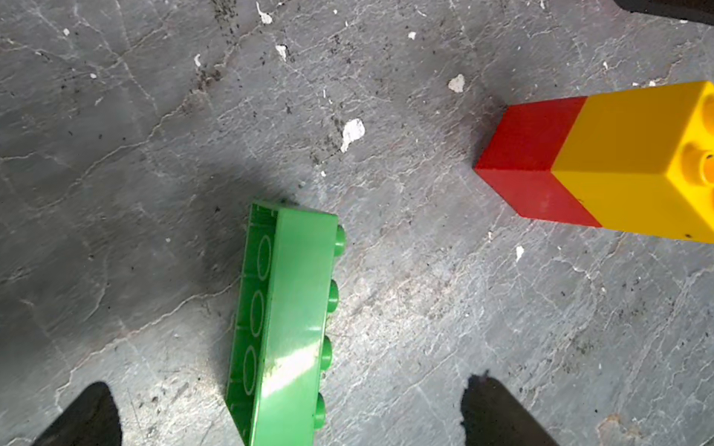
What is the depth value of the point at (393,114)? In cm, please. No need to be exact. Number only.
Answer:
19
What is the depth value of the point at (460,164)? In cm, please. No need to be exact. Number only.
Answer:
21
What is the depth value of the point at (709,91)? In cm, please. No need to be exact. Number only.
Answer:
15
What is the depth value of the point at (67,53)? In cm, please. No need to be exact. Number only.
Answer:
14
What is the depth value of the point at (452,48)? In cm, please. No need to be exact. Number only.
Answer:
20
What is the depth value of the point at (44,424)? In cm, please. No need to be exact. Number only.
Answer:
15
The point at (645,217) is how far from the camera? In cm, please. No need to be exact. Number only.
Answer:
17
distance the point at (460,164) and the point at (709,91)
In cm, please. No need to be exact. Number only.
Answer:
8
